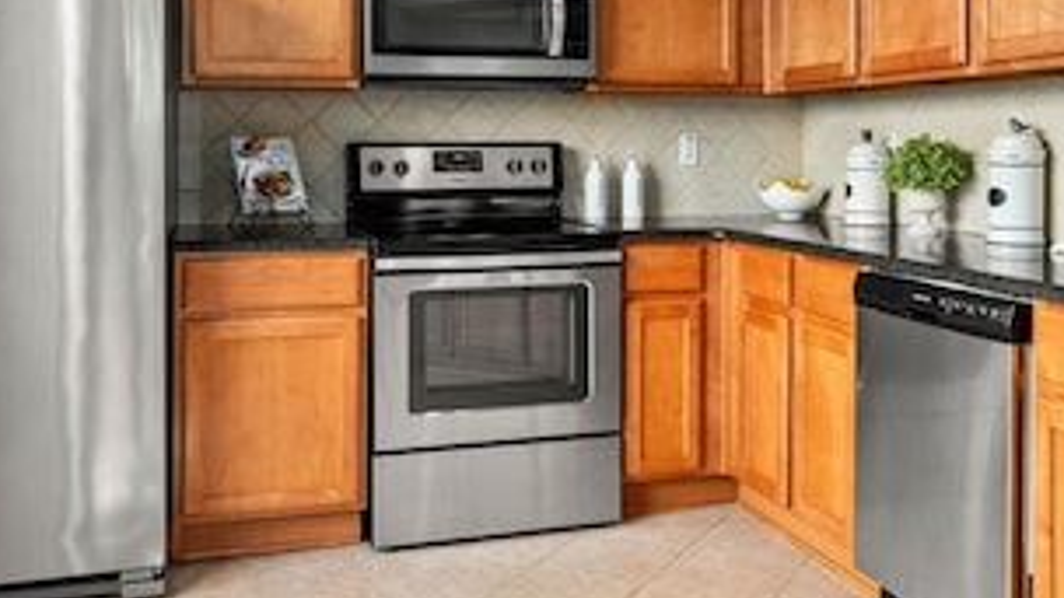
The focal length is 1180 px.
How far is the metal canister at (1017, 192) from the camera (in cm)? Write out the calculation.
Edges: (1017, 117), (1017, 250)
Physical size ≈ 34.6 cm
Size in pixels = 250 - 117 = 133 px
Depth = focal length * physical size / size in pixels = 1180 * 34.6 / 133 = 307.0 cm
